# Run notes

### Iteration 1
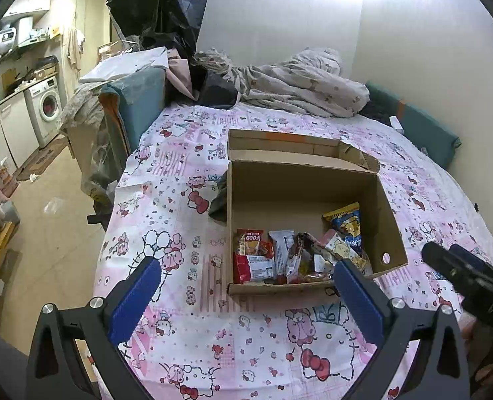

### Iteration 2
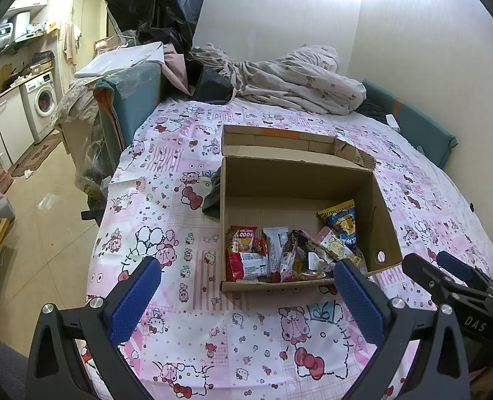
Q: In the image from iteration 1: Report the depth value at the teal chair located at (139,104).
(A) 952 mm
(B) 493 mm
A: (B) 493 mm
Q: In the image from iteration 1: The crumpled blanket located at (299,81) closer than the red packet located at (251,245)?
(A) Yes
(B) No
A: (B) No
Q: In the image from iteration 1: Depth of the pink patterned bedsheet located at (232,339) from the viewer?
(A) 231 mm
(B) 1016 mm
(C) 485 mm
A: (A) 231 mm
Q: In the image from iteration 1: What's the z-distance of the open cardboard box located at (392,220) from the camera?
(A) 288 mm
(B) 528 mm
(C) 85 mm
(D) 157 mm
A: (A) 288 mm
